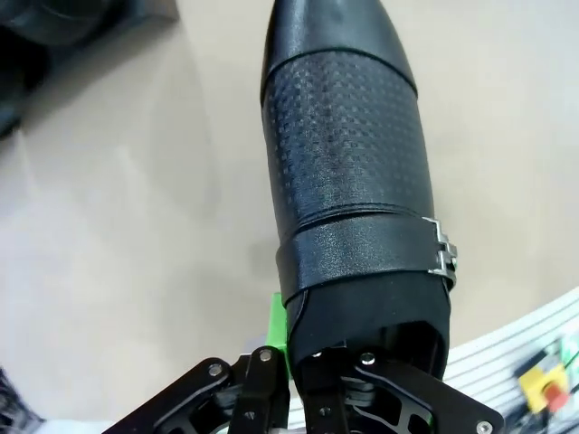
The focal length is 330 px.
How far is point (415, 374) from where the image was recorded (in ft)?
0.289

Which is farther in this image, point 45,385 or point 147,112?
point 45,385

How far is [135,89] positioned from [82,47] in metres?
0.070

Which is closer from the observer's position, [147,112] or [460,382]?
[147,112]

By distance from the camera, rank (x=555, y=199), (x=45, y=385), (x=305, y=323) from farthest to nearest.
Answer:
1. (x=45, y=385)
2. (x=555, y=199)
3. (x=305, y=323)

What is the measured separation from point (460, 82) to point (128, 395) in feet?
1.555

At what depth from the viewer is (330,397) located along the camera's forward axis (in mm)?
85

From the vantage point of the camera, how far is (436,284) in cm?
11.0

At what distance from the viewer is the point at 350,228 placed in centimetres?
10.8

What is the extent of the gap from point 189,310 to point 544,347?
559 mm

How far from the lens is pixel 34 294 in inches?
12.10

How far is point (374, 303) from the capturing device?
0.101m

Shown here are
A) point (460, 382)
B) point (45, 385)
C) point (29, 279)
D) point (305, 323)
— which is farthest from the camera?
point (460, 382)

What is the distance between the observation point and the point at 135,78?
0.808ft

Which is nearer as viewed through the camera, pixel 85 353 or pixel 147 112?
pixel 147 112

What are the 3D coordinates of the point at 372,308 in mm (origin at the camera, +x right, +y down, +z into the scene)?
(26, 28, 101)

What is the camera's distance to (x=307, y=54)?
0.123 metres

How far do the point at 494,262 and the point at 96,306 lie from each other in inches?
15.61

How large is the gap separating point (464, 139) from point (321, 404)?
238mm

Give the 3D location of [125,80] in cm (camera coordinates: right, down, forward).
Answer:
(-14.5, -12.5, 24.7)

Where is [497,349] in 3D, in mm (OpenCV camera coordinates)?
(328, 201, 422)

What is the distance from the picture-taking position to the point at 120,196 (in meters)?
0.271

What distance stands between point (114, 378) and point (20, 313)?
0.531 feet
